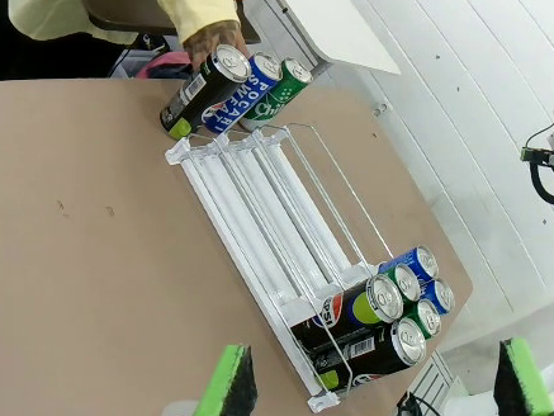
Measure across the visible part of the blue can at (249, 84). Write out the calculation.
True span ≈ 13.3 cm
Edges: (207, 127), (275, 59)
Span in the image = √((275 - 207)² + (127 - 59)²) = 96 px
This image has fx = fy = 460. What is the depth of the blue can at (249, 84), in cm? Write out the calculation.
Distance = focal length × true span / span in the image = 460 × 13.3 / 96 = 63.7 cm
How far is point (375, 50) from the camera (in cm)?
158.2
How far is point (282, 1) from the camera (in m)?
1.214
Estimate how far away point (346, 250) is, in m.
0.762
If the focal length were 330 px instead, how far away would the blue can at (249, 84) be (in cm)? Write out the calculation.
Distance = focal length × true span / span in the image = 330 × 13.3 / 96 = 45.7 cm
